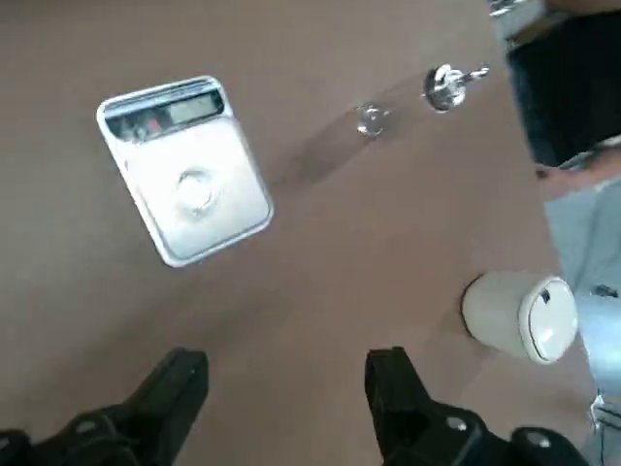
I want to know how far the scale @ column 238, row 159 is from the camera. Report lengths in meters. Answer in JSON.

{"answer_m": 0.468}

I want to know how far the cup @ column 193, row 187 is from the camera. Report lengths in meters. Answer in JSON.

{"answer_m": 0.445}

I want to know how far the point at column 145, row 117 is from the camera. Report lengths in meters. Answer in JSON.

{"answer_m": 0.432}

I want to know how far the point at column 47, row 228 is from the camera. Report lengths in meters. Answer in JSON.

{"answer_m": 0.405}

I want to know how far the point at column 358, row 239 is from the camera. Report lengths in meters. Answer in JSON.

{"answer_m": 0.593}

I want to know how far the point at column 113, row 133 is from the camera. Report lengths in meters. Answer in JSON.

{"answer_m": 0.419}

